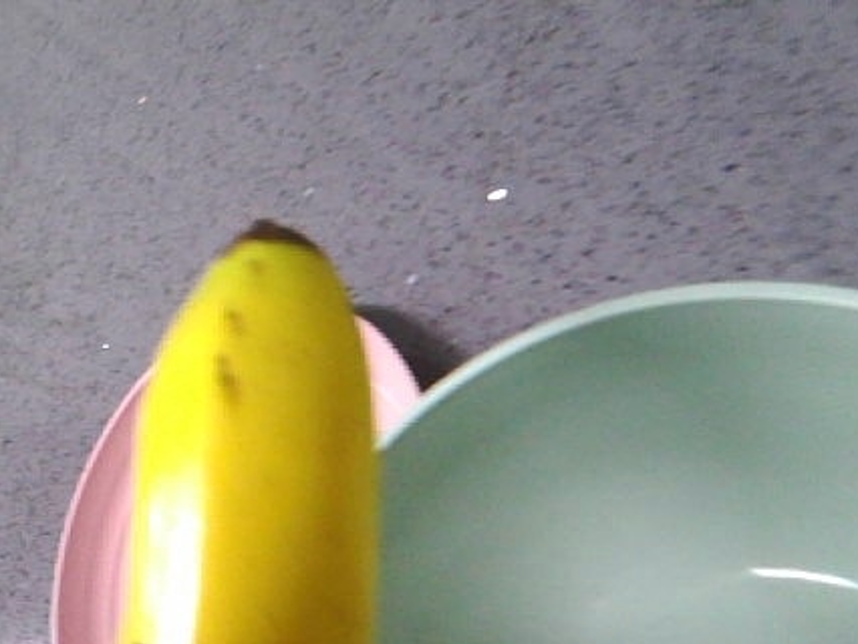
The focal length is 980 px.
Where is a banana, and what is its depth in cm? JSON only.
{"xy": [252, 554], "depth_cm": 11.5}
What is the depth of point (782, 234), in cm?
28.6
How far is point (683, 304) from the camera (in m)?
0.190
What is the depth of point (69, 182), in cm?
58.7
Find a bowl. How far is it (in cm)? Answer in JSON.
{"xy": [695, 492], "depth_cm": 23.5}
